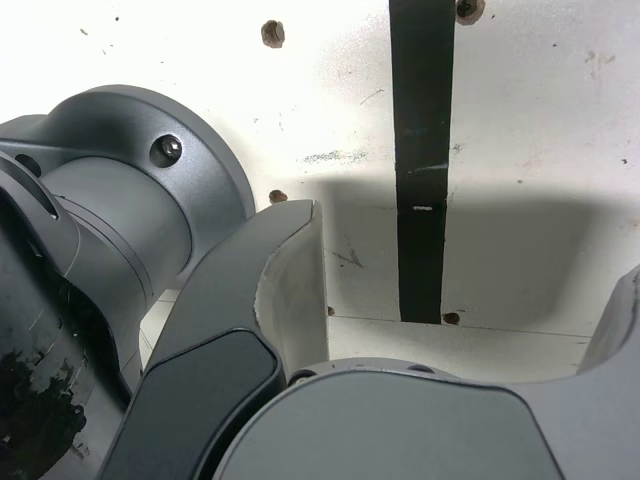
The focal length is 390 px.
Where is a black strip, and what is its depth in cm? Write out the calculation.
Pixel: (422, 159)
Edges: (395, 162), (448, 162)
Apparent size = 448 - 395 = 53 px
Physical size ≈ 2.0 cm
Distance from the camera = focal length * physical size / apparent size = 390 * 2.0 / 53 = 14.7 cm
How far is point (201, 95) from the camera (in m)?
0.155
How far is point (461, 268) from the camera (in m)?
0.175
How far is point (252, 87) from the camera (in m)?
0.148
